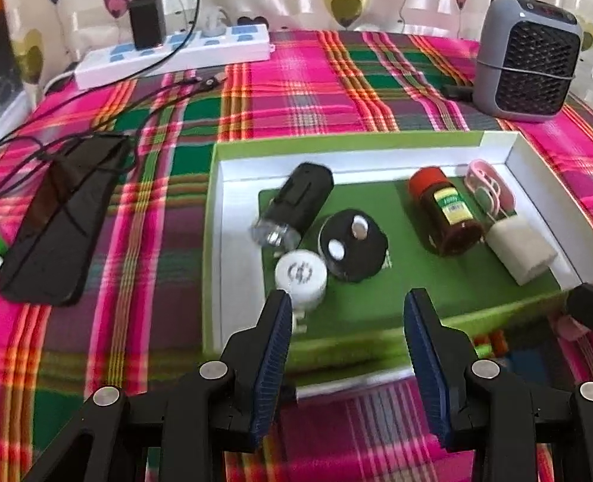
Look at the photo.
Guess how far pixel (578, 400) is from the lens.
A. 0.092 metres B. 0.148 metres C. 0.058 metres
Answer:
C
In this image, which is closer: pixel (29, 184) or pixel (592, 36)?
A. pixel (592, 36) B. pixel (29, 184)
Answer:
B
Which is closest to the camera between pixel (488, 374) and pixel (219, 212)?
A. pixel (488, 374) B. pixel (219, 212)
Answer:
A
Report the point-to-point distance between pixel (578, 400) and pixel (592, 36).
A. 0.771 metres B. 1.345 metres
Answer:
A
